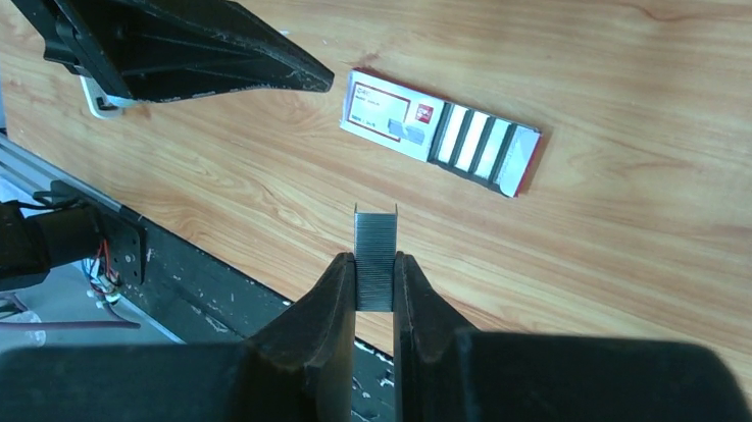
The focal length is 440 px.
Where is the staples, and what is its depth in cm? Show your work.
Location: (374, 241)
Edge pixels: (373, 311), (376, 212)
Size in pixels = sqrt((376 - 373)^2 + (311 - 212)^2) = 99 px
Actual size ≈ 3.1 cm
Distance = focal length * actual size / size in pixels = 440 * 3.1 / 99 = 13.8 cm
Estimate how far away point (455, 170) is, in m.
0.258
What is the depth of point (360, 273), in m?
0.134
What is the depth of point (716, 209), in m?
0.202
